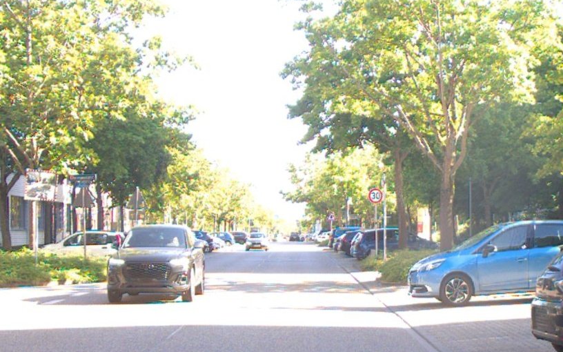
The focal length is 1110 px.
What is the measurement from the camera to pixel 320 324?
63.1 feet

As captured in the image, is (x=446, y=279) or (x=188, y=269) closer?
(x=446, y=279)

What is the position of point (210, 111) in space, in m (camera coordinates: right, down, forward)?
(-2.59, -2.23, 41.04)

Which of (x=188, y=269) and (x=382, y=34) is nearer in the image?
(x=188, y=269)

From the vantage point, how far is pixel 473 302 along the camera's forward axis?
77.1ft

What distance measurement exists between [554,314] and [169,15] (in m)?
29.4

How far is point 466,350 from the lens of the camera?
14791 millimetres

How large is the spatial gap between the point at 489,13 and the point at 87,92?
13175 mm

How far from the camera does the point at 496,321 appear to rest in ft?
61.5

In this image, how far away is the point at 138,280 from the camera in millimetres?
24096

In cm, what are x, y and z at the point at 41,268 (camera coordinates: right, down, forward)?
(-762, 280, 3571)

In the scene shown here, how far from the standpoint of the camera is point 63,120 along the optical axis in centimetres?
4145

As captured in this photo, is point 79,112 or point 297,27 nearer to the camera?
point 297,27

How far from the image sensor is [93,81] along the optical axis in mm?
34041

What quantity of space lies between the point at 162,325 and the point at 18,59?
62.2 feet

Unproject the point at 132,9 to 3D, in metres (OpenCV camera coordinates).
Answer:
(-4.94, -5.26, 37.56)

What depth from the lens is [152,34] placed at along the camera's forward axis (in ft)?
131

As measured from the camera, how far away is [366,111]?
39975 mm

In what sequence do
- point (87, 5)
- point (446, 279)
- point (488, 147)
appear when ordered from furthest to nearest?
point (488, 147) → point (87, 5) → point (446, 279)

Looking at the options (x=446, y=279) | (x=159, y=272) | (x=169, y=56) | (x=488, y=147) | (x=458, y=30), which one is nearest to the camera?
(x=446, y=279)

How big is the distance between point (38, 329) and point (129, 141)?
28854 mm

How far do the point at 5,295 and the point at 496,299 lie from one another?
41.5 feet

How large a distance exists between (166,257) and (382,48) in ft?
50.8
